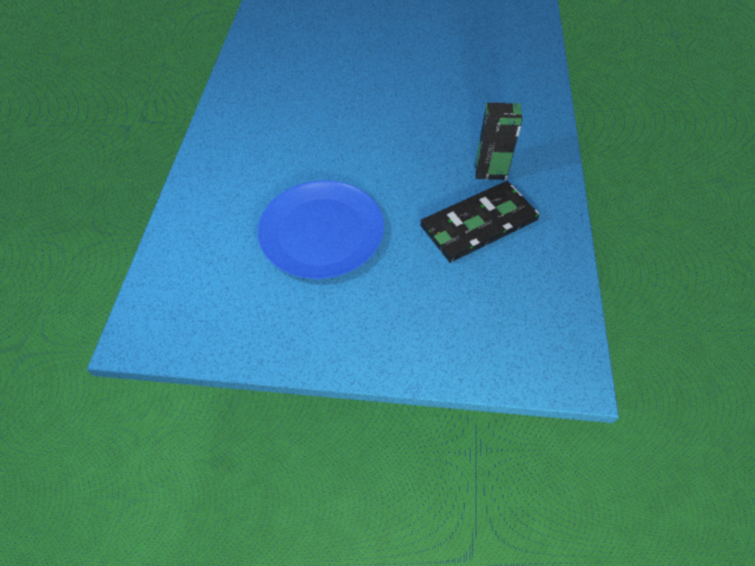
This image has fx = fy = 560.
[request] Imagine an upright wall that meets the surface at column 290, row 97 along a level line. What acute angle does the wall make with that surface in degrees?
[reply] 90
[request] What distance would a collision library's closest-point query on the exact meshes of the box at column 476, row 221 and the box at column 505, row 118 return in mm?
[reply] 19
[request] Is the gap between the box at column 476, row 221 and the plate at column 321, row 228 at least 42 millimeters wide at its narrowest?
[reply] Yes.
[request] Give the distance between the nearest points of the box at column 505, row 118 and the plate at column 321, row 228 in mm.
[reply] 225
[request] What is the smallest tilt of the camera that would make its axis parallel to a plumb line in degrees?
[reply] 34
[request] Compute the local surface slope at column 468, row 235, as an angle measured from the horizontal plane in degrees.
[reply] 0
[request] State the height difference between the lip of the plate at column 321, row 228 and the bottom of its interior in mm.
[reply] 14
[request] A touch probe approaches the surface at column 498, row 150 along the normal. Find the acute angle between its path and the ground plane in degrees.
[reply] 0
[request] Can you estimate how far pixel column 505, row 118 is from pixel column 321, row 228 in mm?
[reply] 408
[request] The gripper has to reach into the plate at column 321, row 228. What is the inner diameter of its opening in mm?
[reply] 242
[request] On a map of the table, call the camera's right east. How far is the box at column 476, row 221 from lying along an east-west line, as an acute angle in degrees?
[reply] 30
